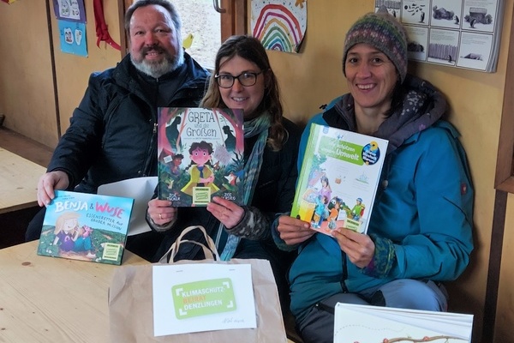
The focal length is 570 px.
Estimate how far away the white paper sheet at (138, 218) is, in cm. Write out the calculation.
Endpoints: (97, 192), (154, 192)
True span ~ 18.2 cm
Apparent span = 154 - 97 = 57 px
Distance = focal length * true span / apparent span = 570 * 18.2 / 57 = 182.0 cm
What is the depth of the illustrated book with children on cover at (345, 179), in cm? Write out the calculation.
Endpoints: (352, 131), (326, 235)
True span ~ 28.0 cm
Apparent span = sqrt((352 - 326)**2 + (235 - 131)**2) = 107 px
Distance = focal length * true span / apparent span = 570 * 28.0 / 107 = 149.2 cm
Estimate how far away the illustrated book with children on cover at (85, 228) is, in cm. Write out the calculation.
Endpoints: (43, 222), (127, 232)
True span ~ 23.1 cm
Apparent span = sqrt((127 - 43)**2 + (232 - 222)**2) = 85 px
Distance = focal length * true span / apparent span = 570 * 23.1 / 85 = 154.9 cm
